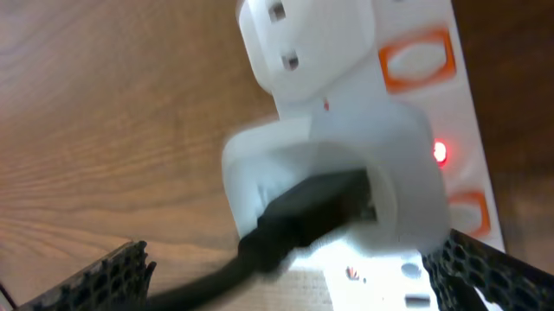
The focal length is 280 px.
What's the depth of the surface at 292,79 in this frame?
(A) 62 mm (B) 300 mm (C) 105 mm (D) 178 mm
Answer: C
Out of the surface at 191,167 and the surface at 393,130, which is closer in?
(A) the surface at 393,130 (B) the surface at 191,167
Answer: A
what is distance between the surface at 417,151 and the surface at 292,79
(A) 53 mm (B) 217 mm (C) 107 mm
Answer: A
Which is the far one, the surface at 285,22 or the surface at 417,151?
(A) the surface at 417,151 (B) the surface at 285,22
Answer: B
